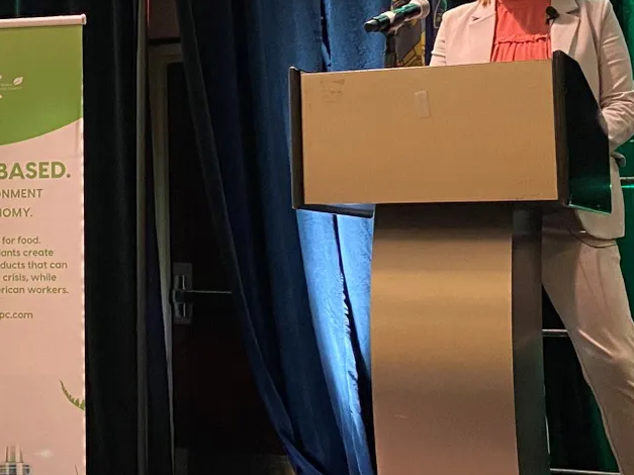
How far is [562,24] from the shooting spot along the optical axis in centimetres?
185

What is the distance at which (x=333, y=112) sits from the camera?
1.56 metres

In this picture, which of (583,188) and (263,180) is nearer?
(583,188)

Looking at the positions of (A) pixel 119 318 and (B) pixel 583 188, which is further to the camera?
(A) pixel 119 318

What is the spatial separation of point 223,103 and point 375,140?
1.71 m

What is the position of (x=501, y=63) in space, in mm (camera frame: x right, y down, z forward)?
(269, -255, 1450)

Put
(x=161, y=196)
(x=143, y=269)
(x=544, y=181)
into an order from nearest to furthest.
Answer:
1. (x=544, y=181)
2. (x=143, y=269)
3. (x=161, y=196)

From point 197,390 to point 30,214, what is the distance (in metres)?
1.53

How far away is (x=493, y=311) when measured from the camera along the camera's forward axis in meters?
1.53

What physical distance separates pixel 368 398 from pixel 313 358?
21 cm

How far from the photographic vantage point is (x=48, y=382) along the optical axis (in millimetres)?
2061

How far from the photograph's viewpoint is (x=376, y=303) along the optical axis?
1.62 meters

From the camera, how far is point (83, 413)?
2.06m

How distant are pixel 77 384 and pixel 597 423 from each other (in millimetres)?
1393

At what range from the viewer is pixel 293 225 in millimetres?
3086

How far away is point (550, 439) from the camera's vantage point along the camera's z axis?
107 inches

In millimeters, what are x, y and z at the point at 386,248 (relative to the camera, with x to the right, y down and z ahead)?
(114, 17, 1635)

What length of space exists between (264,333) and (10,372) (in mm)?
1110

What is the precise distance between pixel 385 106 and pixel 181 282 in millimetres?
2092

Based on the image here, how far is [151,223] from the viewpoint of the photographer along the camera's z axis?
3172mm

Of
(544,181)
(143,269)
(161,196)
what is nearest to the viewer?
(544,181)

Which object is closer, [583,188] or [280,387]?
[583,188]

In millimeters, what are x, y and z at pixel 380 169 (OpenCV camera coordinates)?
(98, -104, 1532)
